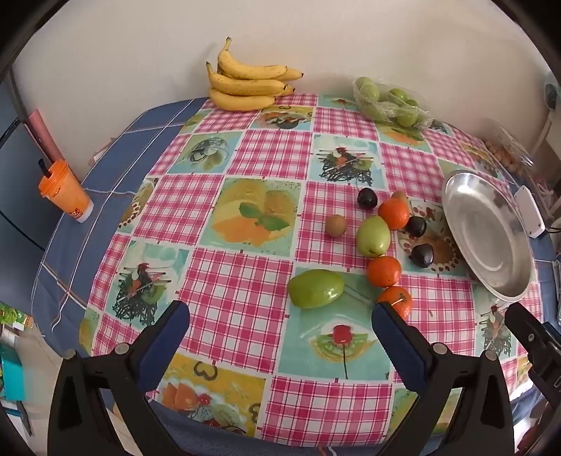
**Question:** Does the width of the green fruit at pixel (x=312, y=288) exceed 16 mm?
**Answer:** yes

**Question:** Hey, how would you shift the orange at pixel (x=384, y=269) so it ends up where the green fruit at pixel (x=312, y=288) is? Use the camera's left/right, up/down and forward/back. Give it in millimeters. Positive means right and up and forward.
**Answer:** (-75, -15, -3)

